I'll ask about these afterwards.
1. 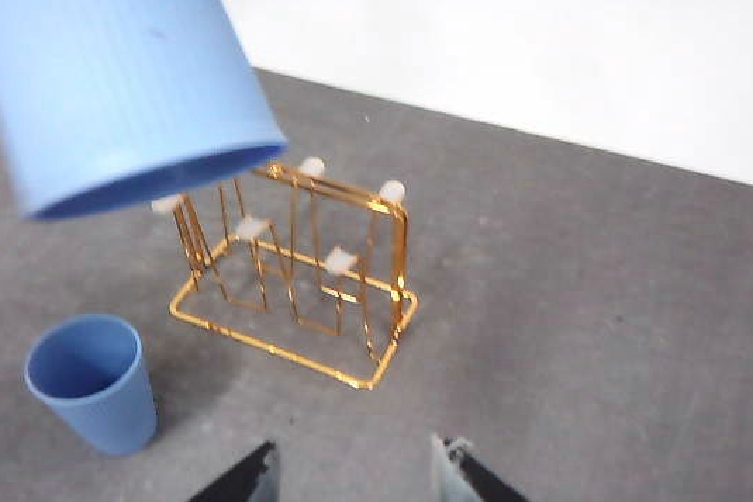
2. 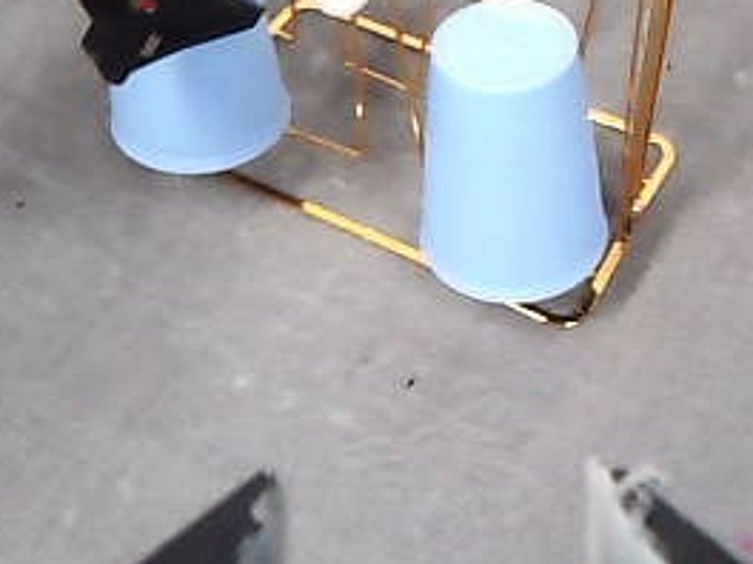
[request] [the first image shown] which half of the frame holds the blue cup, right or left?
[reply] left
